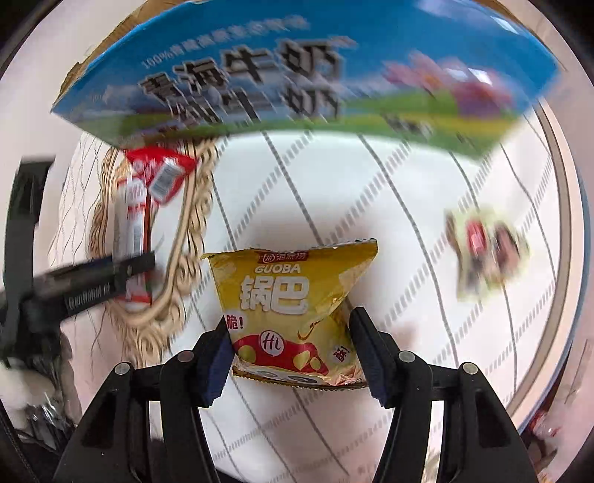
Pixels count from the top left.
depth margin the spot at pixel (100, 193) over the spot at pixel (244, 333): 0.126 m.
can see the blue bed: No.
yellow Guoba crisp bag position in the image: (293, 297)
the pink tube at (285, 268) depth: Pink tube not visible.
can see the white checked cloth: Yes.
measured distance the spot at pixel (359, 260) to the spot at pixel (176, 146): 0.193 m.
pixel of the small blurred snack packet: (486, 252)
